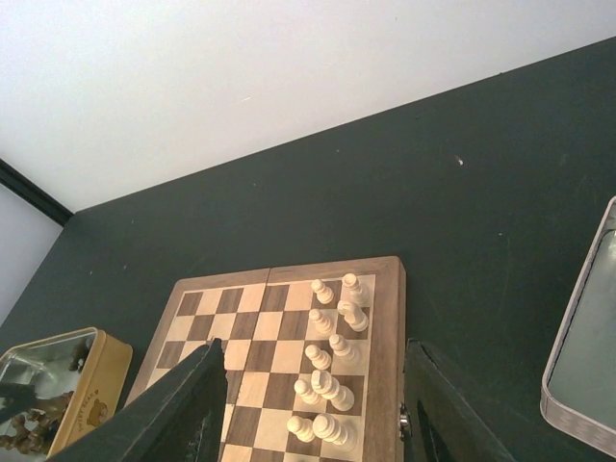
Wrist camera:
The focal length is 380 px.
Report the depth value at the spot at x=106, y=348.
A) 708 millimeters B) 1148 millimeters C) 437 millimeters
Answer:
C
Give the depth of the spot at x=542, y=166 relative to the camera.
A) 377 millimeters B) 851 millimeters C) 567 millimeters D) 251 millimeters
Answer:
A
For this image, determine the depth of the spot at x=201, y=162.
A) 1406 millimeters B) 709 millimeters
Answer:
B
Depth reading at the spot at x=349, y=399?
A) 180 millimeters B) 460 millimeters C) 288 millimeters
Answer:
C
